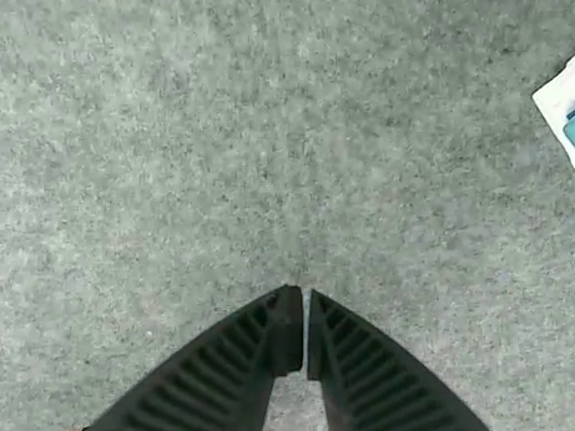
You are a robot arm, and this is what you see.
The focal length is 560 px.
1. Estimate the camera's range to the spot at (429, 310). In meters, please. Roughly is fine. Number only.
0.26
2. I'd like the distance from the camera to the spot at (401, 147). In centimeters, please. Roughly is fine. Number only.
23
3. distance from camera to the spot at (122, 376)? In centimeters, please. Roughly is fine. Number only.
27
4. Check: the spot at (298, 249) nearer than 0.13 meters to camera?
No
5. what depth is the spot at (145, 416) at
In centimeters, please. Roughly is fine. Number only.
9
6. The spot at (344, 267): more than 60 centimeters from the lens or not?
No
